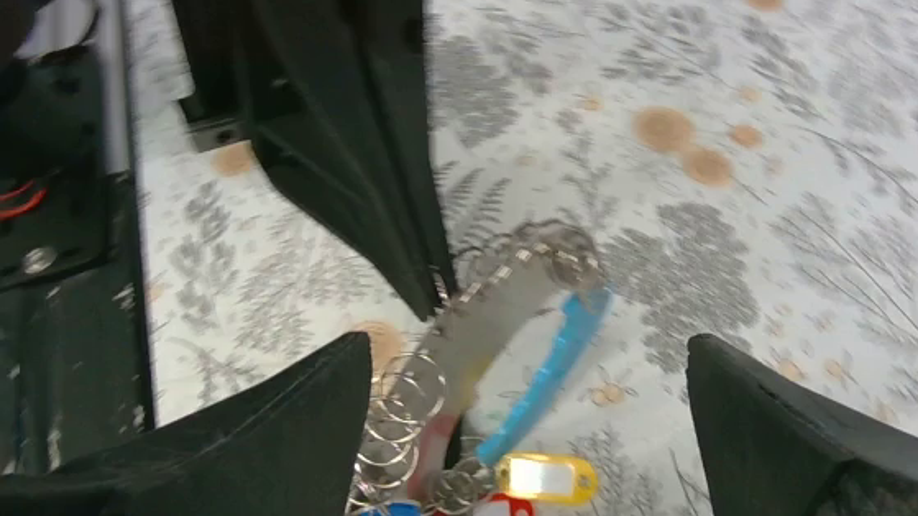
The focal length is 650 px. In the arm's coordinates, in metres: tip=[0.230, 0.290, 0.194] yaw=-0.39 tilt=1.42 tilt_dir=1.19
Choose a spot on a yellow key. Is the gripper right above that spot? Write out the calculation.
Yellow key: pixel (527, 475)
Spot straight below the gripper: (544, 509)
Error right in the picture ≈ -0.007 m
Error up in the picture ≈ 0.012 m
Picture right, in the arm's axes = (cos(yaw), sin(yaw)) = (cos(-0.39), sin(-0.39)) = (0.925, -0.380)
Picture up, in the arm's axes = (-sin(yaw), cos(yaw)) = (0.380, 0.925)
Move = error right × picture right + error up × picture up = -0.007 × (0.925, -0.380) + 0.012 × (0.380, 0.925) = (-0.002, 0.014) m
New position = tip + move = (0.230, 0.290) + (-0.002, 0.014) = (0.228, 0.304) m
Distance to move = √((-0.002)² + 0.014²) = 0.014 m
Lined up (within 0.02 m)? 0.014 < 0.02, so yes
